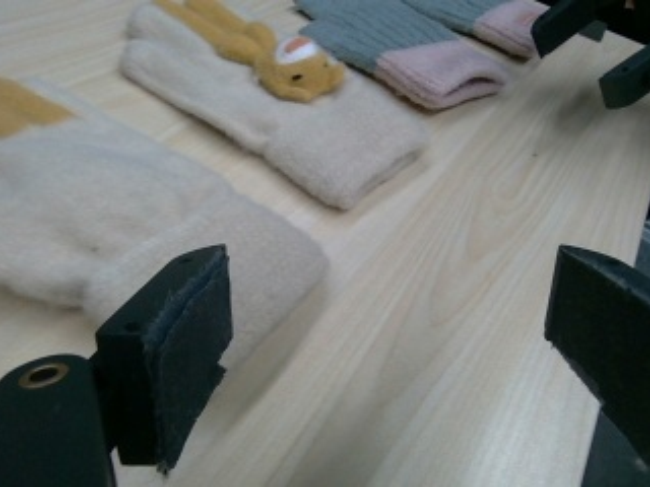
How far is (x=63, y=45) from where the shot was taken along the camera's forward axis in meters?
0.263

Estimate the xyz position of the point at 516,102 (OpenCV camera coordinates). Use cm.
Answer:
(13.0, -9.6, 29.1)

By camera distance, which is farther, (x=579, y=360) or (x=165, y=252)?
(x=165, y=252)

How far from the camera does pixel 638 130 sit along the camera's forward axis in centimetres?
29.0

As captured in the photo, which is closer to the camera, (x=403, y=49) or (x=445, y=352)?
(x=445, y=352)

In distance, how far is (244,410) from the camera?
0.145 metres

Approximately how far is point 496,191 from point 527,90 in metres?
0.122

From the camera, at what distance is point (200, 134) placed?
22.8cm

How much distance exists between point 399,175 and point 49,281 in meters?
0.159

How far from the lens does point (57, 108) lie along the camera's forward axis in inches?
8.39

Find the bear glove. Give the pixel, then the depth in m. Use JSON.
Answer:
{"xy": [267, 100], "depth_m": 0.236}

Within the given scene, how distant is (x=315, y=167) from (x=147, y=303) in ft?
0.461

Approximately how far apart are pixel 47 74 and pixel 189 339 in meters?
0.235

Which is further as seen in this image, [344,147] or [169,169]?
[344,147]

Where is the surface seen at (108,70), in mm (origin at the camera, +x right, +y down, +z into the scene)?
(-121, -97, 254)

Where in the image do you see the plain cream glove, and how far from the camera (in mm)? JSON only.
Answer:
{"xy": [51, 214], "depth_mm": 157}

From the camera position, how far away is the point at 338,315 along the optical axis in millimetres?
172

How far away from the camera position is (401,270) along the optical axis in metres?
0.189

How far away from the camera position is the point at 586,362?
3.31 inches
